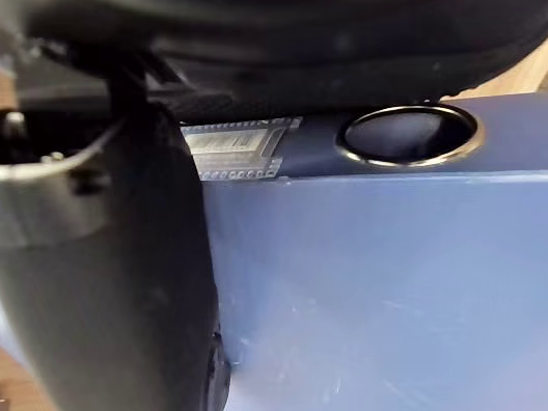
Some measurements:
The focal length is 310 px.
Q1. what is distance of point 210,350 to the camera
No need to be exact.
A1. 9 centimeters

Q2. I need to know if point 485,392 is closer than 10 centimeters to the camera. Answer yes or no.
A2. yes

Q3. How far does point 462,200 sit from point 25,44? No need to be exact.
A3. 6 centimeters

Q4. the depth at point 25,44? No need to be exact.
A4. 4 centimeters

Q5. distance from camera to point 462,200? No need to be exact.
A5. 4 centimeters

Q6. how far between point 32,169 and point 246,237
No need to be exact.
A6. 4 centimeters

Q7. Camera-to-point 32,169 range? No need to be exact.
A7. 4 centimeters

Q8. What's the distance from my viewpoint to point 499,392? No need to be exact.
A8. 6 centimeters

